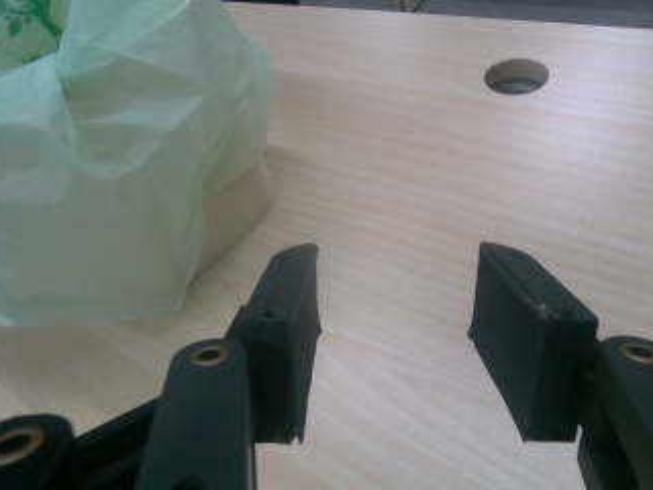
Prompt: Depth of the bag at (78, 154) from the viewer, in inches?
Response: 7.5

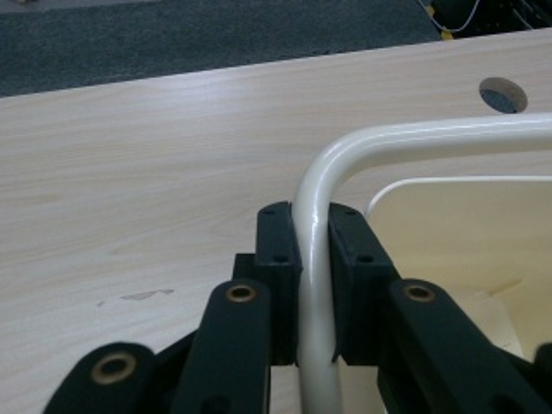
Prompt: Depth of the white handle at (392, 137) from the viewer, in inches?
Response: 3.8

